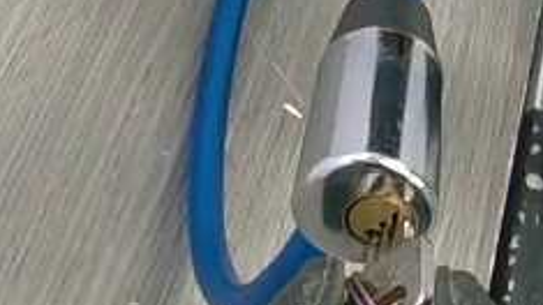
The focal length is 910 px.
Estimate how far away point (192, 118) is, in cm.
32.8
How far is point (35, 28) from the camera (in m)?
0.321
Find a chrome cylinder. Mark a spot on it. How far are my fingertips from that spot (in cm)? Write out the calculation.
Where the fingertips would meet: at (384, 281), depth ≈ 14.9 cm
Chrome cylinder: at (368, 151), depth ≈ 14.7 cm
Ahead = object depth - fingertip depth = 14.7 - 14.9 = -0.2 cm
Right of the fingertips ≈ -0.3 cm
Down from the fingertips ≈ -2.1 cm
Straight-line distance = √(ahead² + right² + down²) = √((-0.2)² + (-0.3)² + (-2.1)²) = 2.1 cm
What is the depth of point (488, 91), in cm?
40.1
